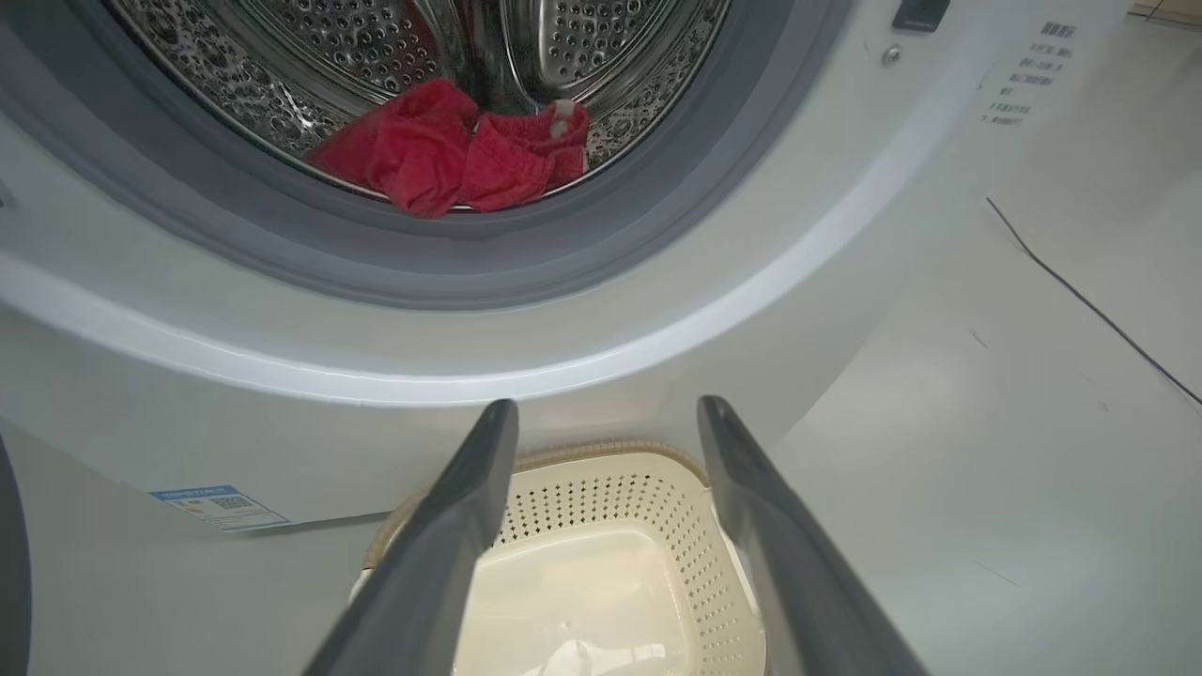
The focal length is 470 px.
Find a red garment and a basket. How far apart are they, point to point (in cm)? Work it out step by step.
Red garment: pixel (528, 148), depth ≈ 28.9 cm
Basket: pixel (611, 592), depth ≈ 43.1 cm
Difference in the image plane ≈ 36.2 cm
Depth difference = 43.1 - 28.9 = 14.2 cm
Distance = sqrt(difference in the image plane^2 + depth difference^2) = sqrt(36.2^2 + 14.2^2) = 38.9 cm
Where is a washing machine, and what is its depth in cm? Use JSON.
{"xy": [269, 334], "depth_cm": 25.7}
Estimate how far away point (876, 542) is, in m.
0.489
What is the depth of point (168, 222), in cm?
19.0
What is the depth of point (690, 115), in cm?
23.7
